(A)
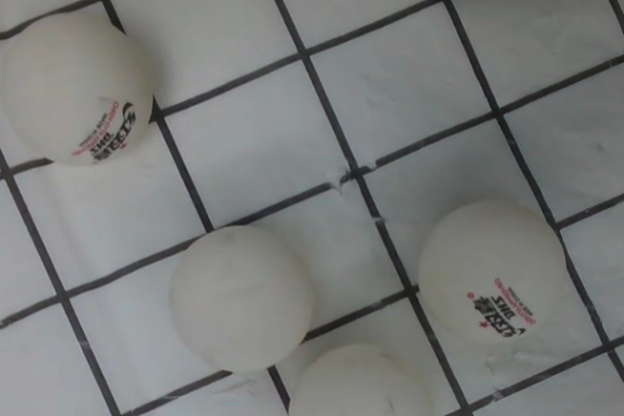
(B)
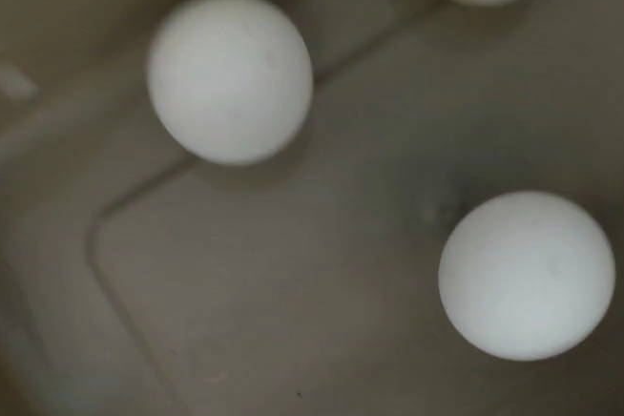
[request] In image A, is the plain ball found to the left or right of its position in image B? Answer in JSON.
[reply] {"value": "left"}
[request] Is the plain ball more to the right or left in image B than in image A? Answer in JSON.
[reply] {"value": "right"}
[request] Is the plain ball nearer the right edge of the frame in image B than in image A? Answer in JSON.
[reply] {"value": "yes"}
